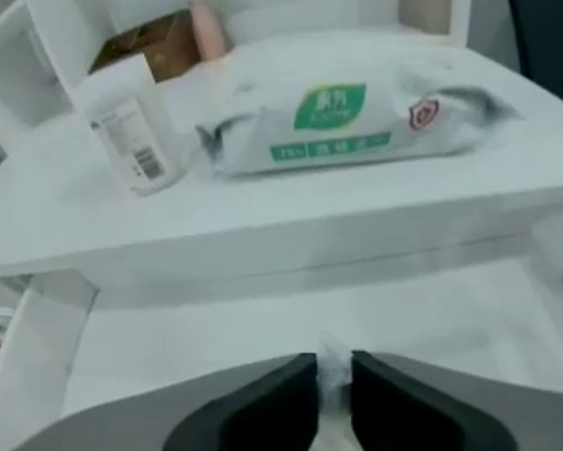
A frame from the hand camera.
Q1. how far between the drawer floor at (x=481, y=314) and pixel (x=177, y=237)
Reply in plain English.
A1. Just about 24.7 centimetres.

Q2. Would you say the drawer floor at (x=481, y=314) is behind pixel (x=177, y=237), depth-wise, from the camera's view? Reply YES or NO.
A2. YES.

Q3. Tell which is farther away: pixel (x=469, y=225) or pixel (x=223, y=114). Reply in plain English.
A3. Pixel (x=469, y=225) lies farther out.

Q4. Tell me the distance between the camera and pixel (x=182, y=202). Reply in plain English.
A4. I'd estimate 17.3 centimetres.

Q5. Farther one, pixel (x=122, y=24) or pixel (x=253, y=139)? Reply in plain English.
A5. Pixel (x=122, y=24), it's more distant.

Q6. How far does pixel (x=271, y=68) sit from pixel (x=223, y=114)? Reply in plain English.
A6. Somewhere around 27.8 centimetres.

Q7. What is the depth value of pixel (x=271, y=68)? Reply in plain English.
A7. It's about 36.2 centimetres away.

